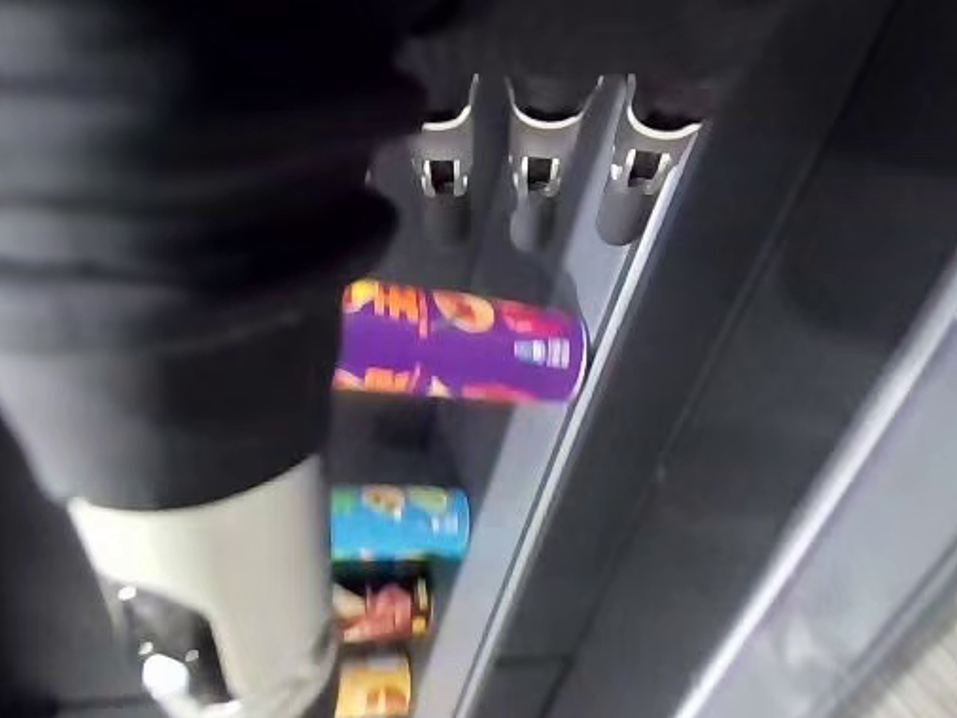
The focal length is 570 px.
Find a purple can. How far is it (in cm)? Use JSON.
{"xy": [418, 341], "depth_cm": 35.5}
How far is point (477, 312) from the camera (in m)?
0.38
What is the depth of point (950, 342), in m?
0.50
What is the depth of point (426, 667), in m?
0.58
